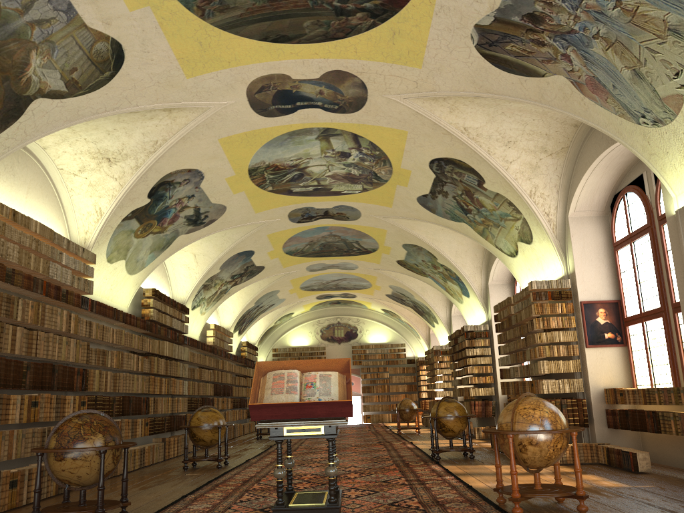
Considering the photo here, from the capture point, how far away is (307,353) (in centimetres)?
3740

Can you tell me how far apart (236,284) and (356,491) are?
16.2 meters

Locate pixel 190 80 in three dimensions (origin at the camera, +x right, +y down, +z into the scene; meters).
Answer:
(-2.75, -3.41, 10.75)

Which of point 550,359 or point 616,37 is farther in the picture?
point 550,359

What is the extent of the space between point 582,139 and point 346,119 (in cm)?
496

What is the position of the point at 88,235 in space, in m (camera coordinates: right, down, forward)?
(-5.74, -0.74, 13.41)

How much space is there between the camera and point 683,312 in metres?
8.83

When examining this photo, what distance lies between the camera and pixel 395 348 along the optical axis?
38186 mm

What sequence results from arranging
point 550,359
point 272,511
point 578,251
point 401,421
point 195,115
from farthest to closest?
point 401,421 → point 550,359 → point 578,251 → point 195,115 → point 272,511

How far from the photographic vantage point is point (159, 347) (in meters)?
17.4

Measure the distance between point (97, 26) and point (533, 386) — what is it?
10947 millimetres

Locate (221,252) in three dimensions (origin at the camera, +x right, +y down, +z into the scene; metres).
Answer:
(-4.16, -0.56, 20.42)

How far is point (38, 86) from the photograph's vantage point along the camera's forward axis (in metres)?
9.05

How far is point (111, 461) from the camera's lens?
757 cm

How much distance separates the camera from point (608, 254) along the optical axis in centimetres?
1302

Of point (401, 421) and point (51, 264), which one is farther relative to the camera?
point (401, 421)

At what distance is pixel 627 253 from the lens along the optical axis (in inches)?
488

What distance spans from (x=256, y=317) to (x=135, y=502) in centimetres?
2298

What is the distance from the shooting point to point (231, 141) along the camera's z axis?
1345 cm

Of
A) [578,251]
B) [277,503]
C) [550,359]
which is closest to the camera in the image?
[277,503]

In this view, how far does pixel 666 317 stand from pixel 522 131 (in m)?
4.55

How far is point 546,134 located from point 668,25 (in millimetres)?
5060

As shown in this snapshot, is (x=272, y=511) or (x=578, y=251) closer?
(x=272, y=511)
